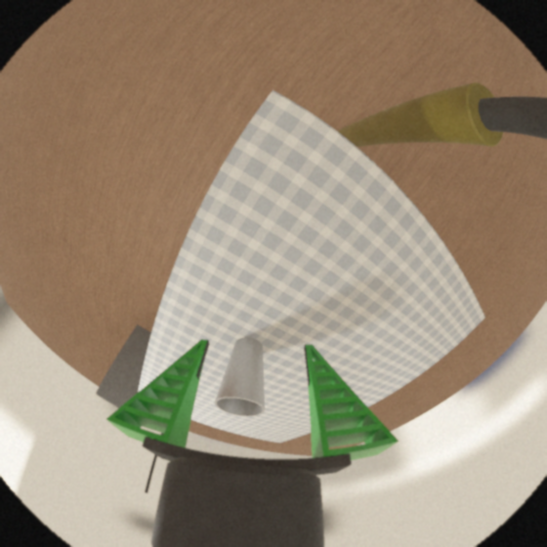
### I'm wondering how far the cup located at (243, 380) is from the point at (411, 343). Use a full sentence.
The direct distance between the point at (411, 343) and the cup located at (243, 380) works out to 315 mm.

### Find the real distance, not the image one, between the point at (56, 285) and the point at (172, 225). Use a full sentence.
The distance from the point at (56, 285) to the point at (172, 225) is 1901 mm.

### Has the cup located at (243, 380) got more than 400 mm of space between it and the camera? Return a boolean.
false

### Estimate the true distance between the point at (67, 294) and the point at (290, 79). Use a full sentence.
The point at (67, 294) and the point at (290, 79) are 2689 mm apart.

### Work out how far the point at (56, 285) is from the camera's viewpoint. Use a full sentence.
Along the camera's viewing axis, the point at (56, 285) is 1450 mm out.

